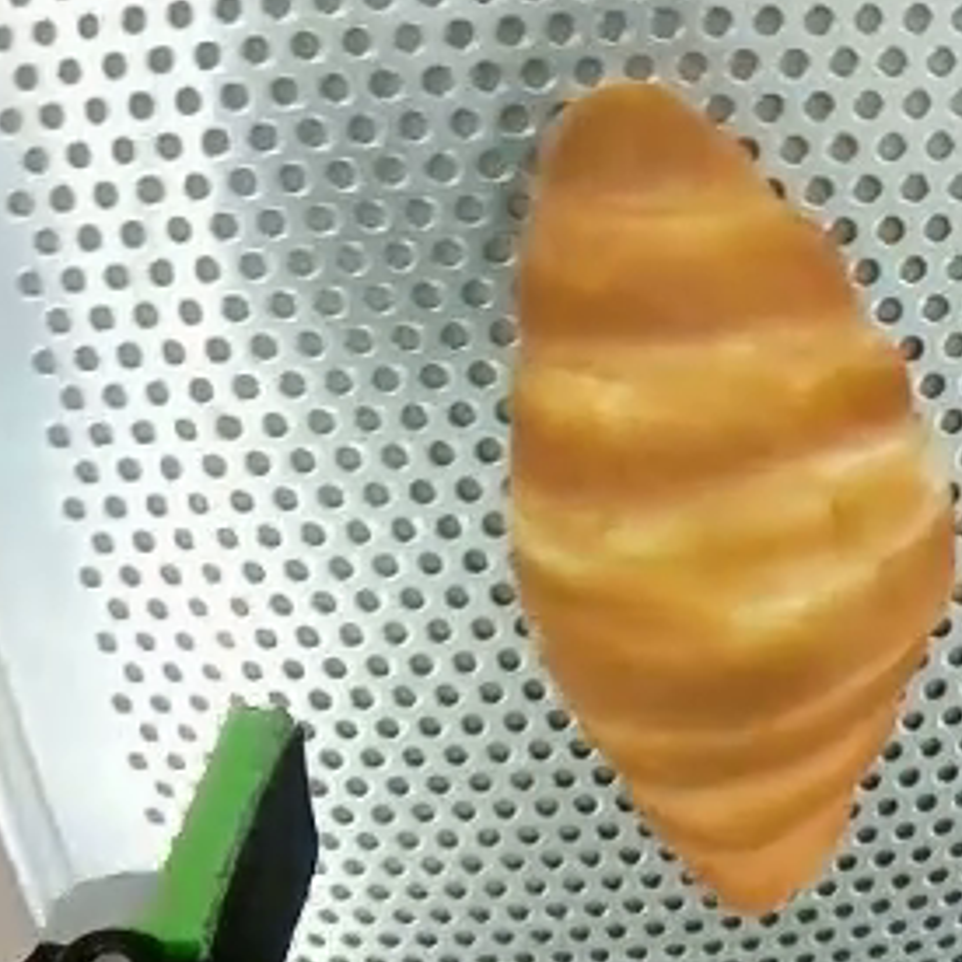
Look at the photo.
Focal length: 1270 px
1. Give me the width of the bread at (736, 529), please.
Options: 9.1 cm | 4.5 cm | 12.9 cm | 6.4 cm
6.4 cm
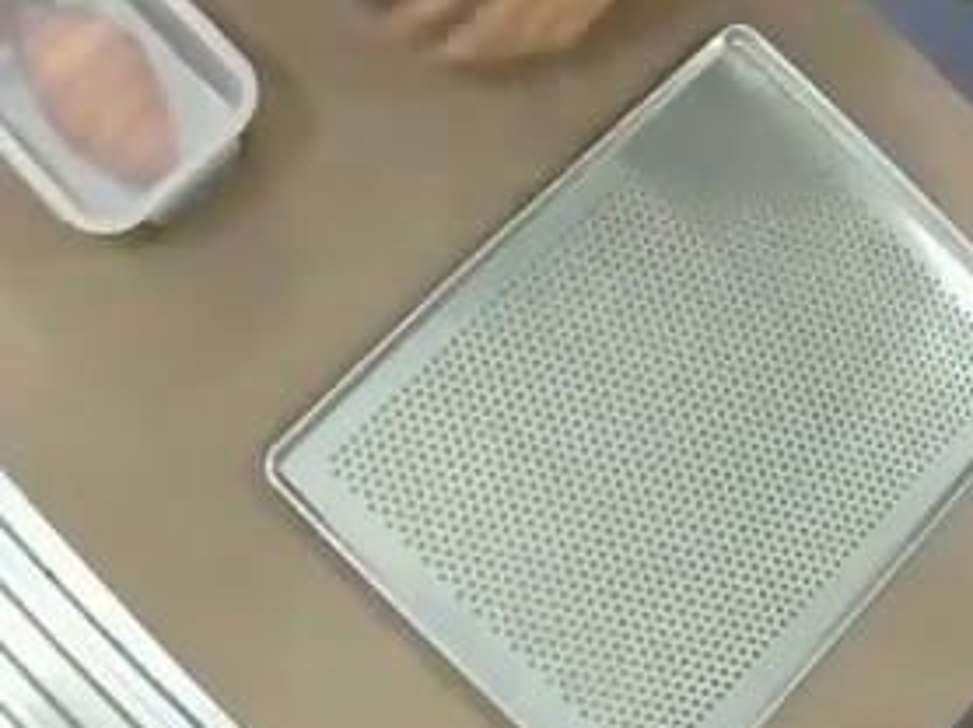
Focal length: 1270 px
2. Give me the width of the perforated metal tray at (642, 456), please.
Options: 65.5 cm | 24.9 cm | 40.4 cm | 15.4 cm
40.4 cm
